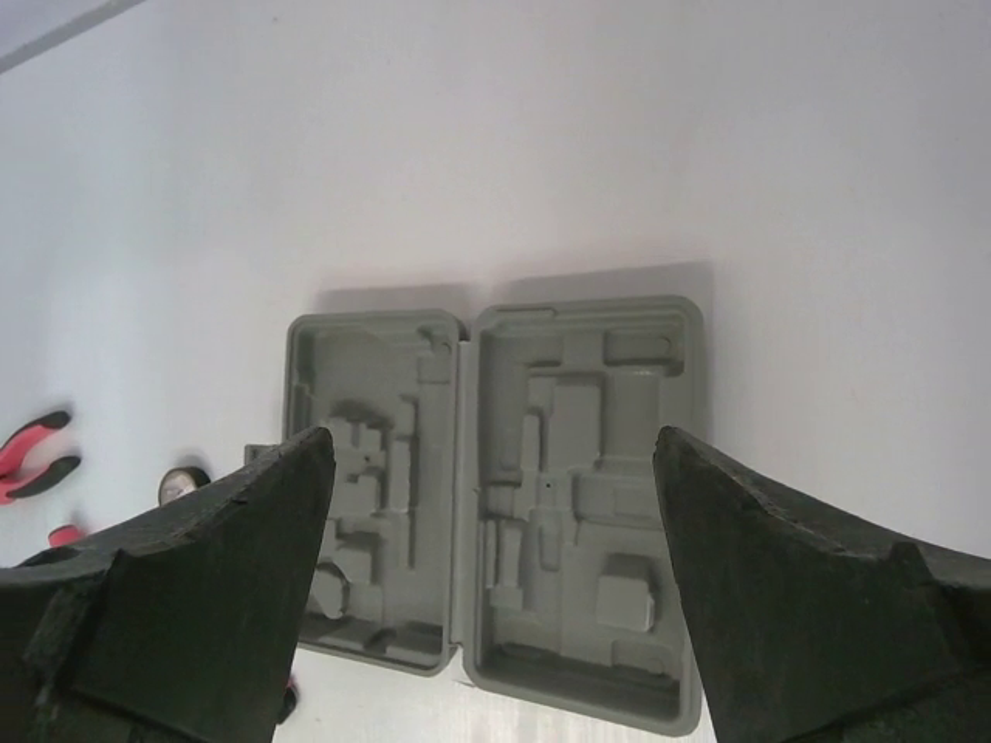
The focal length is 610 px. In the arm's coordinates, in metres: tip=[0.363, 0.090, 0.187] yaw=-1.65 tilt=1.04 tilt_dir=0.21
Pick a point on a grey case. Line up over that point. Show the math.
Grey case: at (493, 522)
Going straight down, the gripper lands at: (639, 428)
Gap right in the image ≈ -0.079 m
Gap up in the image ≈ -0.051 m
Image right, in the arm's axes = (cos(yaw), sin(yaw)) = (cos(-1.65), sin(-1.65)) = (-0.079, -0.997)
Image up, in the arm's axes = (-sin(yaw), cos(yaw)) = (0.997, -0.079)
Move = gap right × image right + gap up × image up = -0.079 × (-0.079, -0.997) + (-0.051) × (0.997, -0.079) = (-0.045, 0.083) m
New position = tip + move = (0.363, 0.090) + (-0.045, 0.083) = (0.318, 0.173) m
Length of the move = √((-0.045)² + 0.083²) = 0.094 m
Lined up before the move (within 0.02 m)? 0.094 ≥ 0.02, so no
